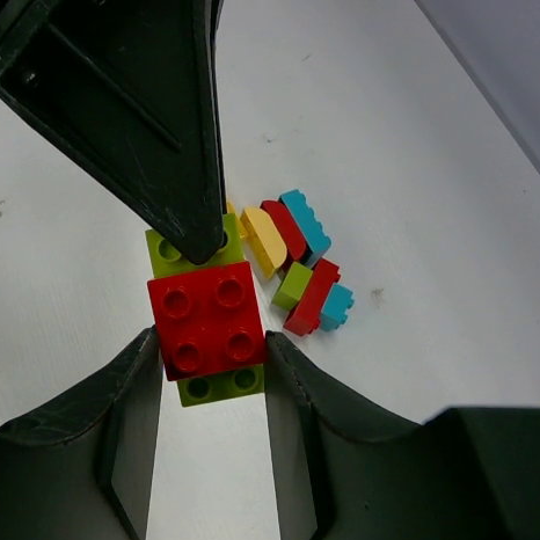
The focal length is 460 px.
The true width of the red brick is 0.030m.
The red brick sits 0.135m from the camera.
